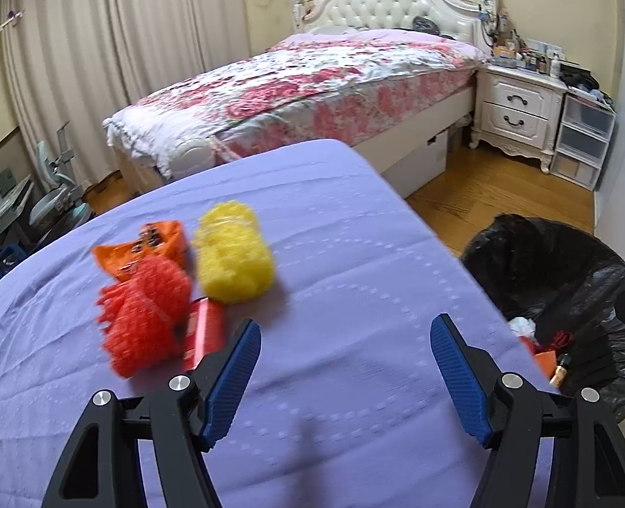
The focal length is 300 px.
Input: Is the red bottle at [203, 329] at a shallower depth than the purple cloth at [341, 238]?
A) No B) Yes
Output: B
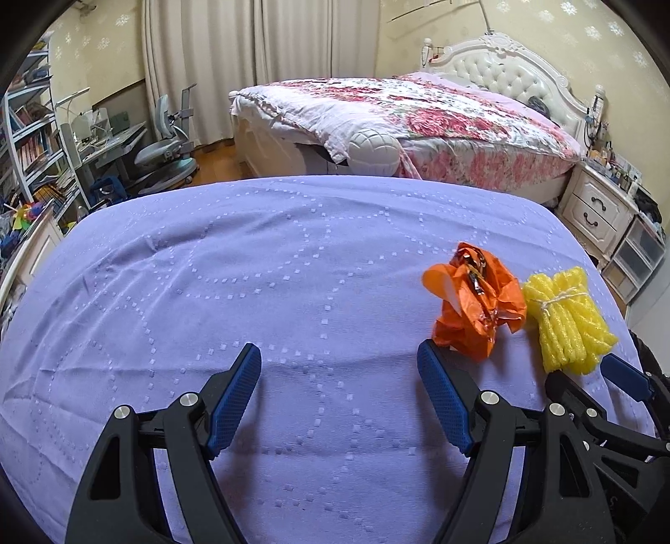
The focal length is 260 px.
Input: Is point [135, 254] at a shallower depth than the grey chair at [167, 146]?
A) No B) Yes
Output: B
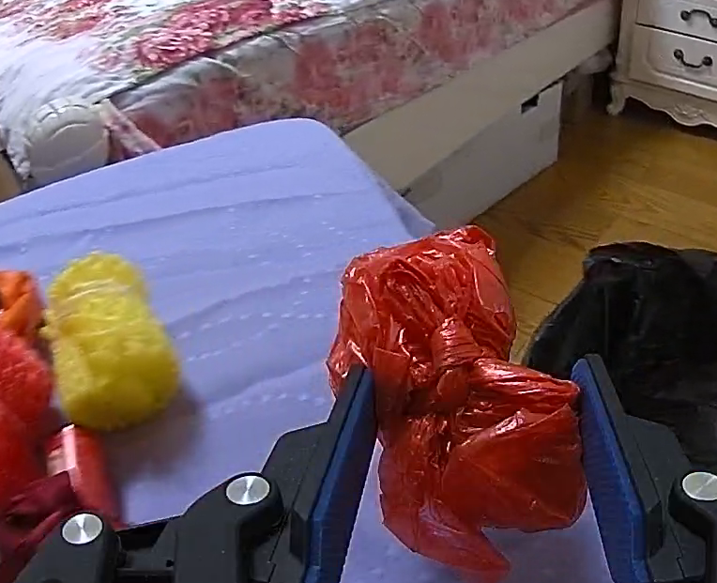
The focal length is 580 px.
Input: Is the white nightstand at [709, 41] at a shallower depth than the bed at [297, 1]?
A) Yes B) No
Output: B
